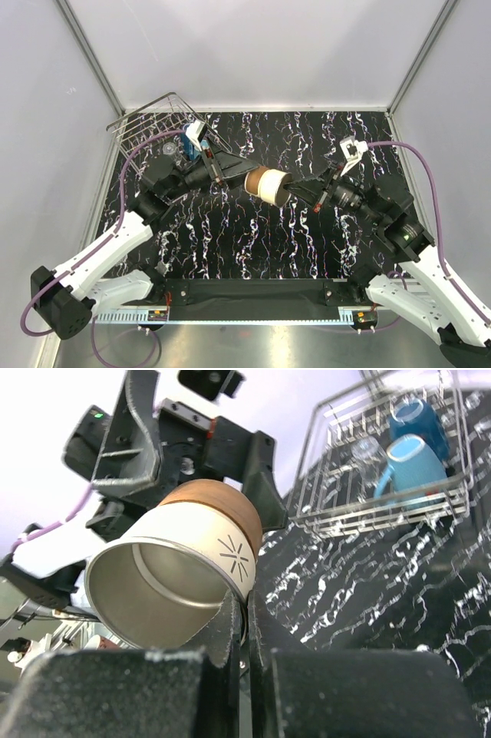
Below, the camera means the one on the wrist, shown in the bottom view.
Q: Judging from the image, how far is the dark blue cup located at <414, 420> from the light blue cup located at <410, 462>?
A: About 86 mm.
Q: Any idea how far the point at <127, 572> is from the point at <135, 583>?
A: Estimated: 8 mm.
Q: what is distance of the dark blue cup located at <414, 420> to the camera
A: Estimated at 489 mm.
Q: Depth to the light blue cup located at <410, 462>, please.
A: Estimated at 461 mm.
